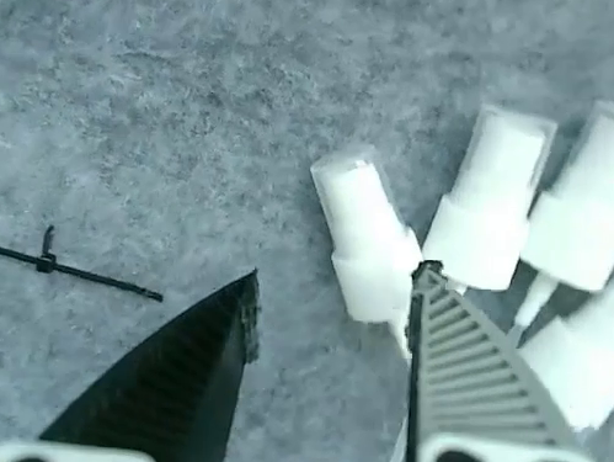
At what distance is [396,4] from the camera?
0.442ft

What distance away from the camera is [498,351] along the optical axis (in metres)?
0.103

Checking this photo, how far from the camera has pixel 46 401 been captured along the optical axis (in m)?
0.174

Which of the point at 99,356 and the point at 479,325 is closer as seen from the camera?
the point at 479,325

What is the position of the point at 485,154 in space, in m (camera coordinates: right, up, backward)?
(0.041, 0.018, -0.132)

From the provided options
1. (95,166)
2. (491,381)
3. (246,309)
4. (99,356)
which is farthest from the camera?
(99,356)

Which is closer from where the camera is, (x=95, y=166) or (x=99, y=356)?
(x=95, y=166)

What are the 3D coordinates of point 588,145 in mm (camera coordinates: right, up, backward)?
(65, 20, -133)

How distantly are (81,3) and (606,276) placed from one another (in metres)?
0.146

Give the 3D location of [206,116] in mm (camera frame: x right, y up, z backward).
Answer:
(-27, 30, -144)

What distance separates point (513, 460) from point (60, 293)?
13.2cm

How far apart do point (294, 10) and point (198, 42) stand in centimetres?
2.5

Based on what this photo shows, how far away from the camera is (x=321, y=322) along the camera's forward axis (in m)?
0.164

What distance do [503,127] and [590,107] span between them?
1.18 inches

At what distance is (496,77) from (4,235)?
140mm

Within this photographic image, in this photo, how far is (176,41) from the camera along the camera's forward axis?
138 mm

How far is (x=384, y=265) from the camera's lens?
137 millimetres

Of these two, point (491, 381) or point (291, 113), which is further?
point (291, 113)

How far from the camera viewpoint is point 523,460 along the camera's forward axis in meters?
0.076

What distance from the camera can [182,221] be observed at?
15.4 cm

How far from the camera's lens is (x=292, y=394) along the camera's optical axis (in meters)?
0.172

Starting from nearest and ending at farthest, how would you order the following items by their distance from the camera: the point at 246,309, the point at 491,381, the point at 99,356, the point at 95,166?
the point at 491,381, the point at 246,309, the point at 95,166, the point at 99,356

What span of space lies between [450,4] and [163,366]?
4.16 inches
